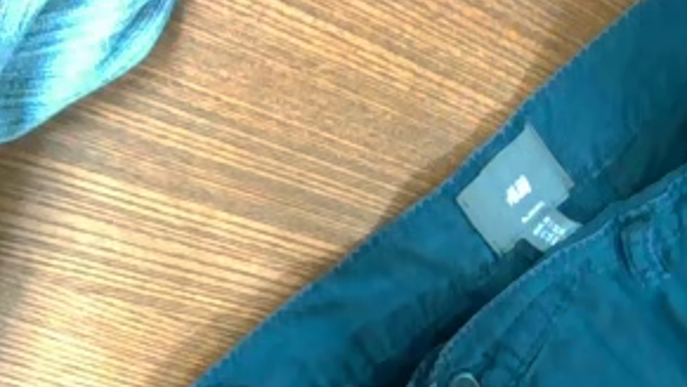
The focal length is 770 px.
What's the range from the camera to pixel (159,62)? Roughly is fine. 9 in.
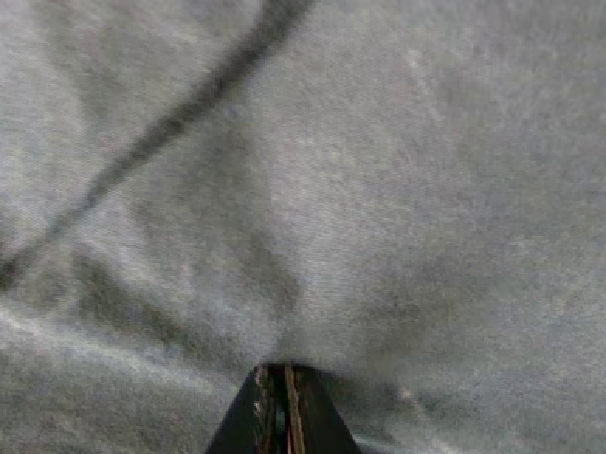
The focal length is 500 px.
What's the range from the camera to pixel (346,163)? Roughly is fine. 3 in.
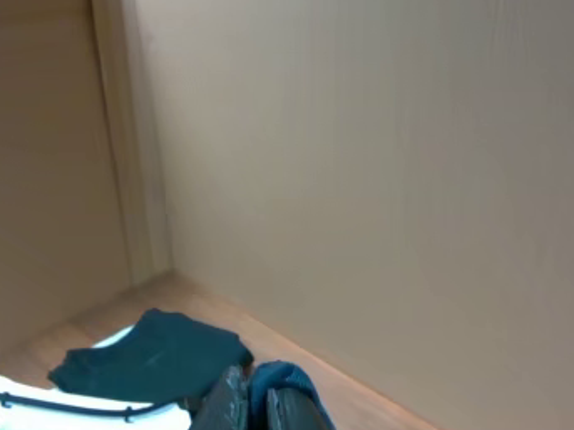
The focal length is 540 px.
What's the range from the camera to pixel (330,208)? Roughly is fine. 34 in.
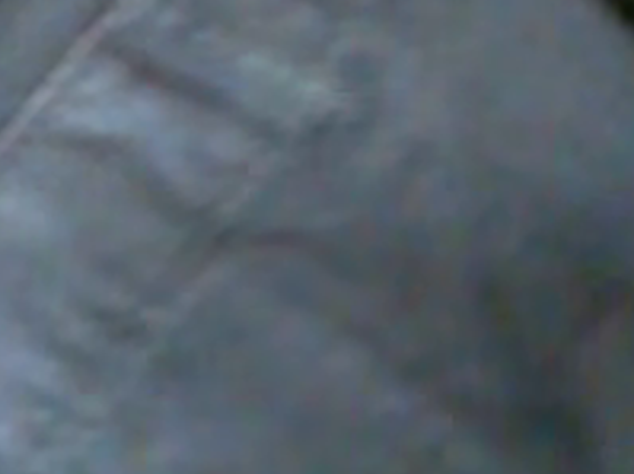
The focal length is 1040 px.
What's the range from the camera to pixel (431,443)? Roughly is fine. 8 in.
